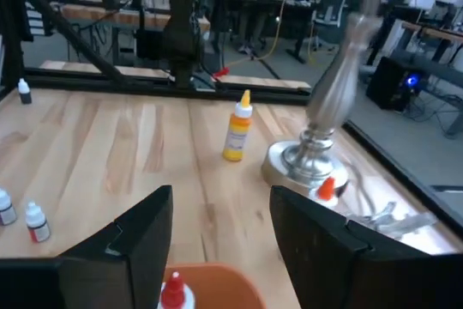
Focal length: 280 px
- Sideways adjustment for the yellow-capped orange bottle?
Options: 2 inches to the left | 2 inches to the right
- 2 inches to the right
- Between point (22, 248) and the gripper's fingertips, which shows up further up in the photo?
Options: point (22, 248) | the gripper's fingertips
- the gripper's fingertips
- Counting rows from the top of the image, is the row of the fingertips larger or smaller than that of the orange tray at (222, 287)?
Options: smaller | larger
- smaller
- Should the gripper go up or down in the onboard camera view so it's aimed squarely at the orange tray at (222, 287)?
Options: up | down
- down
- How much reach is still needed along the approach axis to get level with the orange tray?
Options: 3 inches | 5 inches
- 3 inches
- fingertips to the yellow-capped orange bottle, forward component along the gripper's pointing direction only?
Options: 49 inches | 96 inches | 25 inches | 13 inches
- 13 inches
